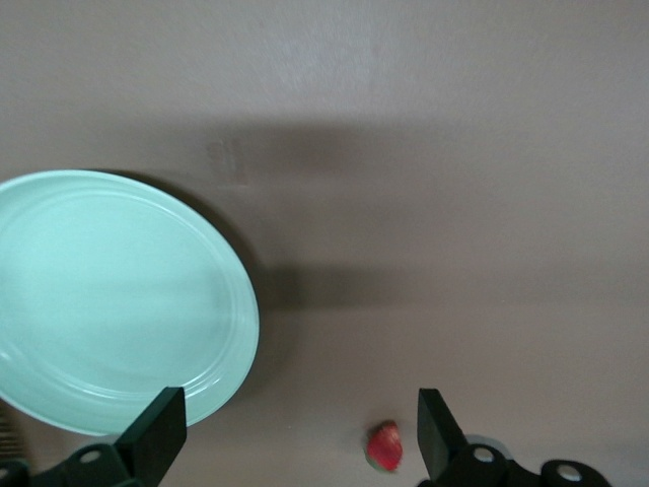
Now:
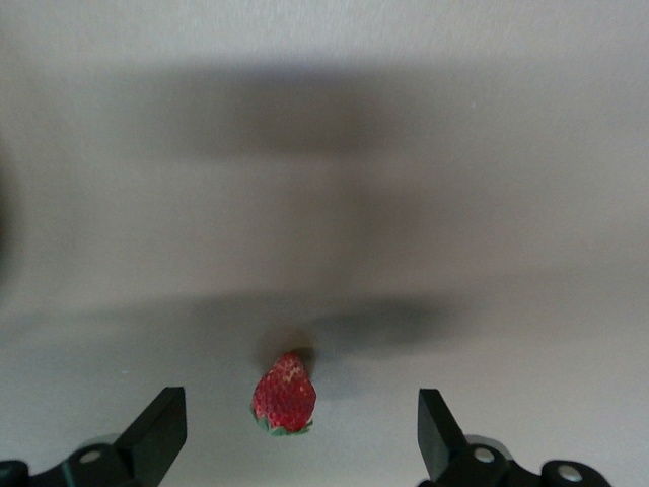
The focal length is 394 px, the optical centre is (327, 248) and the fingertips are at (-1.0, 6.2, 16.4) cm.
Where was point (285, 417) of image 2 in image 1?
[389, 463]
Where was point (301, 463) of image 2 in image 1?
out of view
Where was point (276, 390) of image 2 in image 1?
[383, 446]
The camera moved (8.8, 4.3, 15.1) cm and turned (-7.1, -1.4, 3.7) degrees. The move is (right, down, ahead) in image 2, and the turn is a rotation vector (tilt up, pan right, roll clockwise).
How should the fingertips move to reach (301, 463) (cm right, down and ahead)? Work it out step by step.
Match in image 1: out of view, so can't triangulate
Depth by eye ≈ 23.0 cm
Right of the camera ≈ -1.5 cm
Down from the camera ≈ 12.7 cm
From the fingertips = (right, down, depth) - fingertips = (-1.5, 12.7, 23.0) - (-1.0, 6.2, 16.4) = (-0.5, 6.5, 6.6) cm
Is that point where the fingertips would close? no
